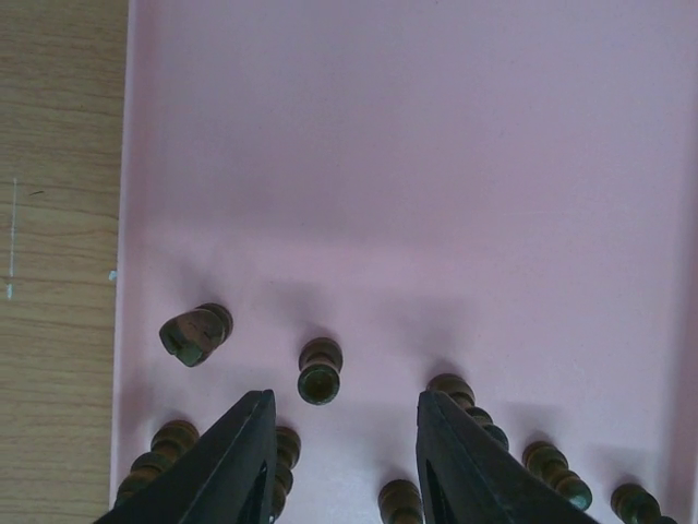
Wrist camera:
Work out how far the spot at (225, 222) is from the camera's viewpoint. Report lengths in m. Roughly 0.162m from the viewpoint.
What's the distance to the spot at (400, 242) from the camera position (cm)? 16.4cm from the camera.
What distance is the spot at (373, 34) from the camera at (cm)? Roughly 16.0cm from the viewpoint.
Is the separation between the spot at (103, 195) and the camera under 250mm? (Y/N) Y
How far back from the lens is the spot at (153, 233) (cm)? About 16.0cm from the camera.
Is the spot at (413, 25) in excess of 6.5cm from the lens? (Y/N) Y
